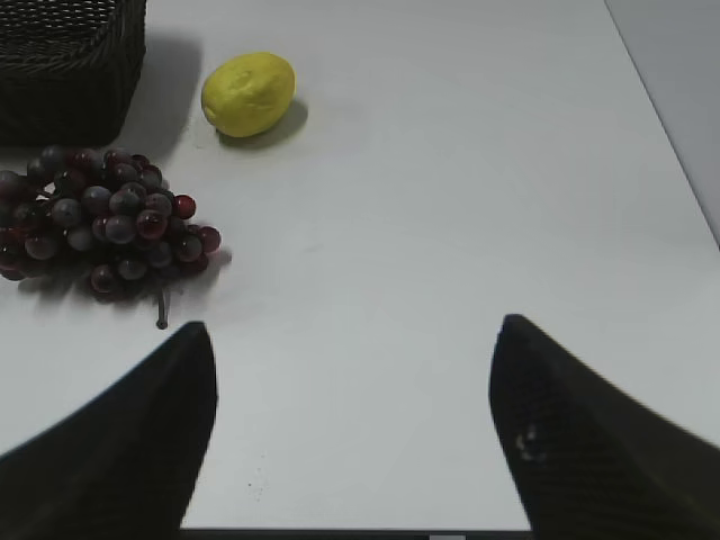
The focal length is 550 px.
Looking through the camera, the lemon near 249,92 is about 0.430 m away.
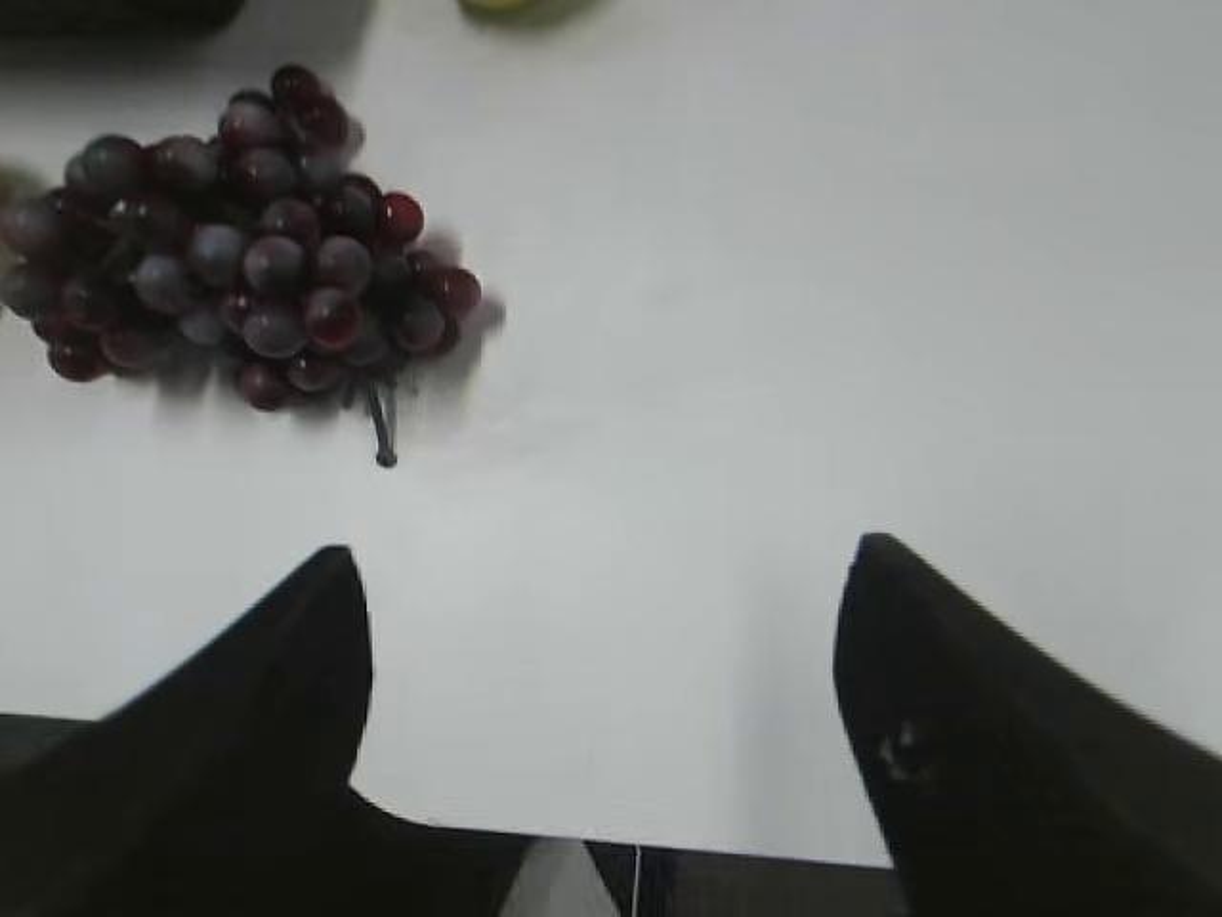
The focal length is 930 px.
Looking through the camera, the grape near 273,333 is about 0.263 m away.
